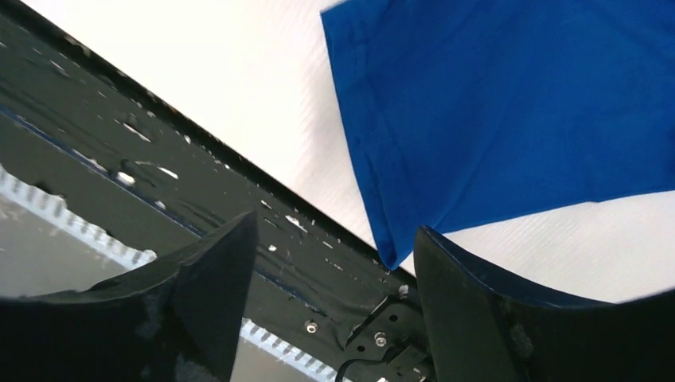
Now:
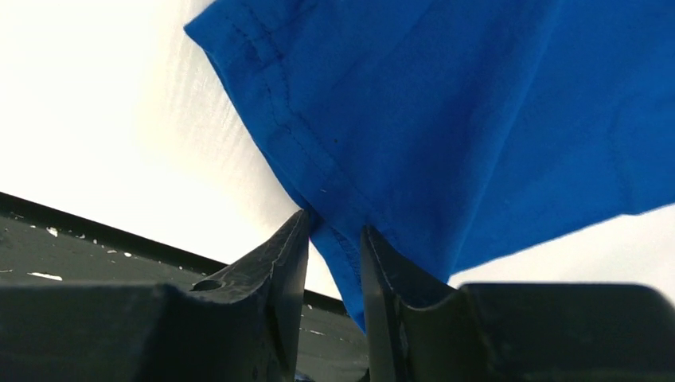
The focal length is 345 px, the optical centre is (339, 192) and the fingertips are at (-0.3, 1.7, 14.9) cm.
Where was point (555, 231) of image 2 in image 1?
[533, 204]
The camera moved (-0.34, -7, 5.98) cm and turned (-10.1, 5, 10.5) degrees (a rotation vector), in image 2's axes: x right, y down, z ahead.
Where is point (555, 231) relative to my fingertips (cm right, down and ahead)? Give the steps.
Same point in image 1: (533, 204)
Lens distortion: small
Corrected for the turn = (533, 204) rotated by (10.1, -5, -10.5) degrees = (492, 112)
Shift in y = 112 − 231 = -119 px
Pixels from centre = 112 − 192 = -80 px
Depth = (focal length × move down − pixels from centre × move ahead) ÷ shift = (345 × (-7) − (-80) × 5.98) ÷ (-119) = (-2415 − (-478.4)) ÷ (-119) = -1936.6 ÷ (-119) = 16.3 cm
Right of the camera = (x − centre x) × depth ÷ focal length = (555 − 339) × 16.3 ÷ 345 = 10.2 cm
Down from the camera = (y − centre y) × depth ÷ focal length = (231 − 192) × 16.3 ÷ 345 = 1.8 cm
Offset = (right, down, depth) − fingertips = (10.2, 1.8, 16.3) − (-0.3, 1.7, 14.9) = (10.5, 0.1, 1.4) cm
Between the fingers? no
